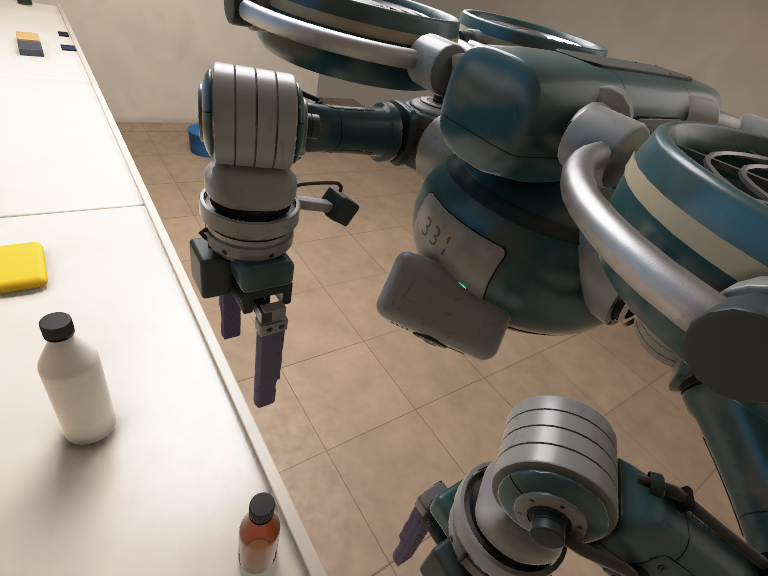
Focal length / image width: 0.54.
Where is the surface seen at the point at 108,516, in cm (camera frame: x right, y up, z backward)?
(-35.9, -29.8, -55.9)

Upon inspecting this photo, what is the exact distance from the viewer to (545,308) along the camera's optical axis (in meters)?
0.425

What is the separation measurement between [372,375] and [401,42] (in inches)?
67.57

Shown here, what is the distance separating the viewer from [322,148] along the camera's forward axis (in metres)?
0.502

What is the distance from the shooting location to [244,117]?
0.246 meters

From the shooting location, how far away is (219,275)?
0.315 metres

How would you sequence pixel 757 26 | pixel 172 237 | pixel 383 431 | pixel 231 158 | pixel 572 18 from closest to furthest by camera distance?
1. pixel 231 158
2. pixel 383 431
3. pixel 172 237
4. pixel 757 26
5. pixel 572 18

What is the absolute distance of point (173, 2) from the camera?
3240mm

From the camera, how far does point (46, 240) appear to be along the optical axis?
936mm

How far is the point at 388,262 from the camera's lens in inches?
109.41

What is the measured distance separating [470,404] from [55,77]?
218.2 cm

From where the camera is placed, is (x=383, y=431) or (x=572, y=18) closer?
(x=383, y=431)

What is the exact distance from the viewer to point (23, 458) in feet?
1.936

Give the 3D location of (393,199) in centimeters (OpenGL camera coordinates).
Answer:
(7.8, 72.5, -351.0)

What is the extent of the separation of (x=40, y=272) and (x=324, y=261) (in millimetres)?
1837

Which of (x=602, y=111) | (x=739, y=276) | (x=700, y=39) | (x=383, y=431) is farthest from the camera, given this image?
(x=700, y=39)

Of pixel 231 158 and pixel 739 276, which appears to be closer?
pixel 739 276

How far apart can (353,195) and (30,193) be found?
2.490 meters

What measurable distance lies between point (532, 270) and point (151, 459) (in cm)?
59.2

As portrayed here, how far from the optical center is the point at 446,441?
1821mm

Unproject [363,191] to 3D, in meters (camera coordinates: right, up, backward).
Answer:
(-0.168, 0.790, -3.505)

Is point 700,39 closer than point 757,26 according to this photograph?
No

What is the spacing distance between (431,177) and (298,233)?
240.2 centimetres
